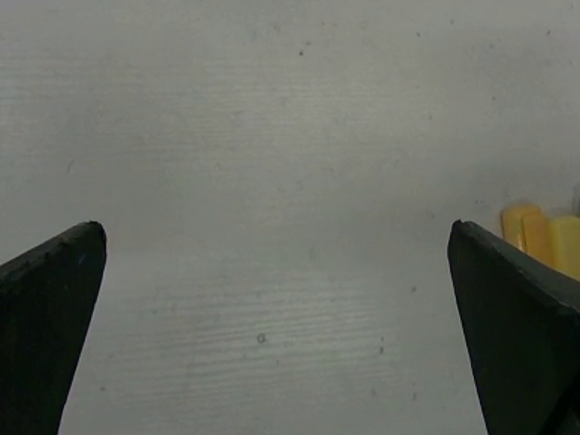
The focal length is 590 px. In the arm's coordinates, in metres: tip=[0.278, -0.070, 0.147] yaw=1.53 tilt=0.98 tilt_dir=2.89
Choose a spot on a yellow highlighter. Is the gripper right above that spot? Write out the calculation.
Yellow highlighter: at (567, 232)
Spot straight below the gripper: (205, 211)
Gap right in the image ≈ 0.202 m
Gap up in the image ≈ -0.012 m
Image right, in the arm's axes = (cos(yaw), sin(yaw)) = (cos(1.53), sin(1.53)) = (0.041, 0.999)
Image up, in the arm's axes = (-sin(yaw), cos(yaw)) = (-0.999, 0.041)
Move = gap right × image right + gap up × image up = 0.202 × (0.041, 0.999) + (-0.012) × (-0.999, 0.041) = (0.020, 0.201) m
Target = tip + move = (0.278, -0.070) + (0.020, 0.201) = (0.298, 0.131) m
Length of the move = √(0.020² + 0.201²) = 0.202 m
Lined up (within 0.02 m)? 0.202 ≥ 0.02, so no
